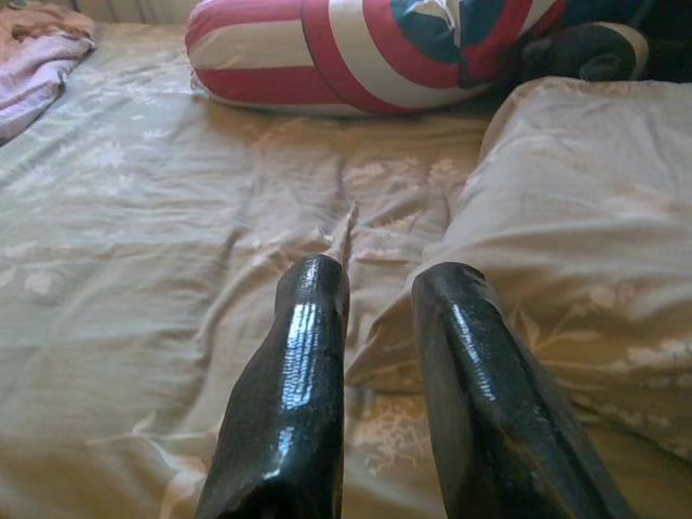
- the spot at pixel (31, 288) camera depth (cm): 45.6
- the spot at pixel (216, 303) camera depth (cm): 45.3
- the spot at pixel (162, 274) camera depth (cm): 48.2
- the spot at pixel (321, 170) camera depth (cm): 68.6
